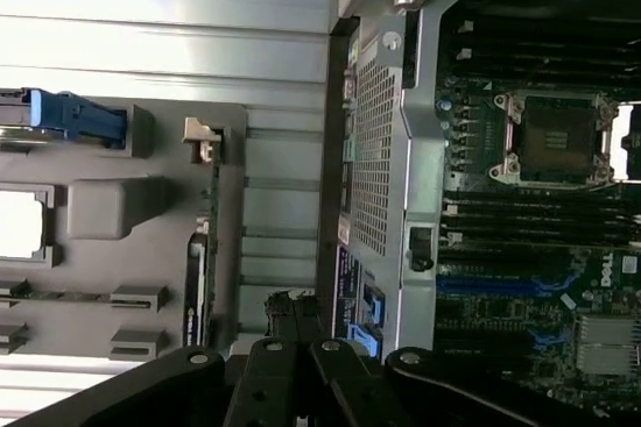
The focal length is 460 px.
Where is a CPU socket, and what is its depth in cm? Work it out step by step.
Location: (556, 132)
Opposite edges: (504, 137), (610, 143)
Span in pixels = sqrt((610 - 504)**2 + (143 - 137)**2) = 106 px
Actual span ~ 8.2 cm
Depth = focal length * actual span / span in pixels = 460 * 8.2 / 106 = 35.6 cm
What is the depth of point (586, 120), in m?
0.352
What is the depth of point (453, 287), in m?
0.353
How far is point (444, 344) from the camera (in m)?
0.358
